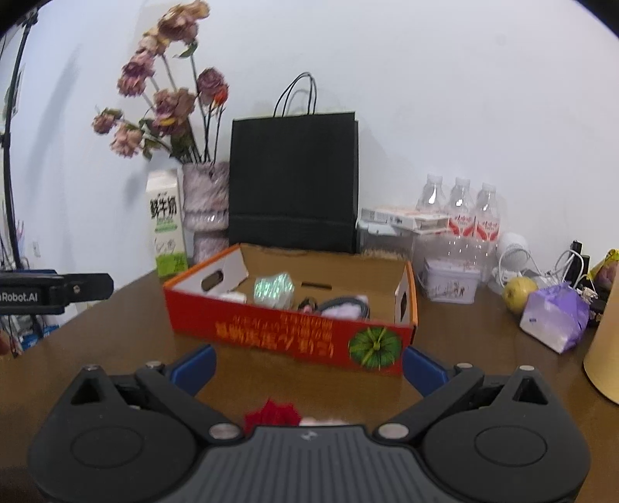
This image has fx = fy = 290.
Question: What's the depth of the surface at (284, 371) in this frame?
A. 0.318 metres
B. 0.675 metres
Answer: A

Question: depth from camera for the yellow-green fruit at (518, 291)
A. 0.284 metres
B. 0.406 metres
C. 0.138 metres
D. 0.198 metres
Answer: B

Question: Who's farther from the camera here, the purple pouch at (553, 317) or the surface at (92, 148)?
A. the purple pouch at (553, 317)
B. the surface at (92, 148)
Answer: B

